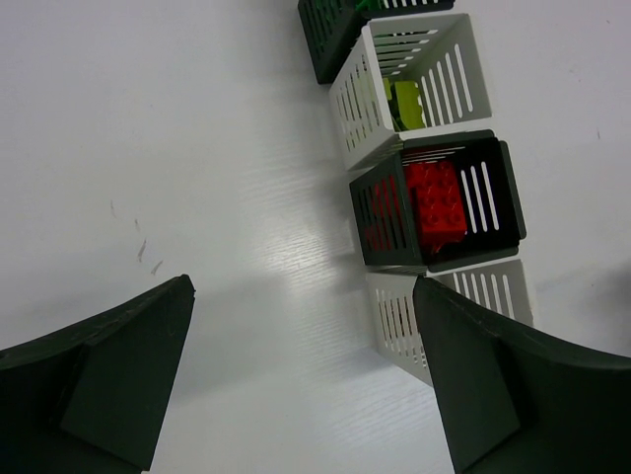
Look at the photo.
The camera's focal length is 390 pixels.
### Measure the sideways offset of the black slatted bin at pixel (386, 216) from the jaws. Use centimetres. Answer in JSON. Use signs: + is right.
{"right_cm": 5.6}

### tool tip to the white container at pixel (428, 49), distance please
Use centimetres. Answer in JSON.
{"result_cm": 24.8}

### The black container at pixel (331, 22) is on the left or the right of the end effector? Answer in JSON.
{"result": "right"}

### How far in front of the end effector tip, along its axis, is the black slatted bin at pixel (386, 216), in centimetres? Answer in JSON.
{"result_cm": 10.7}

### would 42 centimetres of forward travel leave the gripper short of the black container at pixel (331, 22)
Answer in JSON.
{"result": false}

